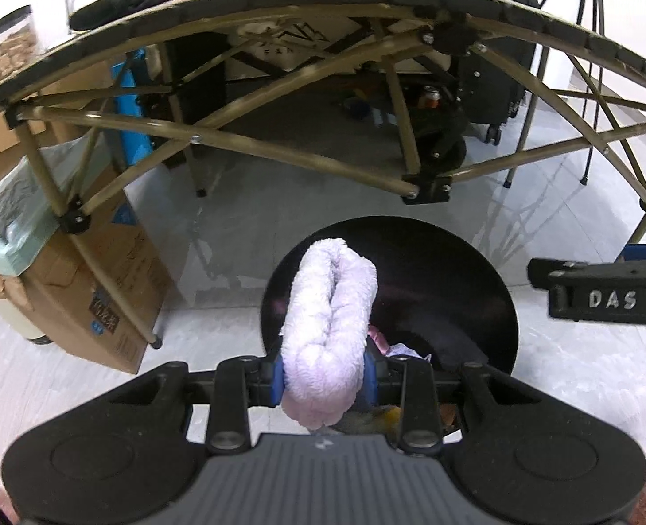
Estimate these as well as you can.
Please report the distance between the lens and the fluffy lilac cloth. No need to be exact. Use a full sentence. The fluffy lilac cloth appears at a camera distance of 5 inches.
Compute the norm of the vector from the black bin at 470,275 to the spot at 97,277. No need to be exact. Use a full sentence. Between the black bin at 470,275 and the spot at 97,277, the distance is 18 inches.
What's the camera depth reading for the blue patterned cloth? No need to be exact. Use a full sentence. I can't answer that: there isn't a blue patterned cloth in the photo.
